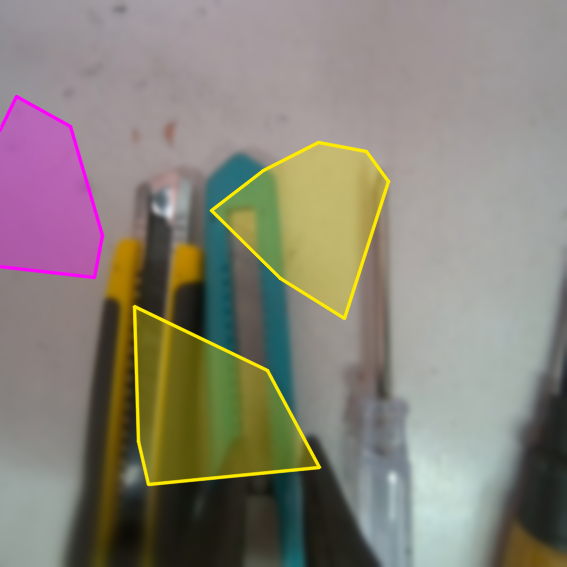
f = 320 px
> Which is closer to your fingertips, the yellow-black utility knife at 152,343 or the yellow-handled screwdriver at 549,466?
The yellow-black utility knife.
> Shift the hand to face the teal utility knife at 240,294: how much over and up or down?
Left: 0.009 metres; up: 0.032 metres.
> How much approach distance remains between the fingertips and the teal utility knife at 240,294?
Roughly 0.038 metres.
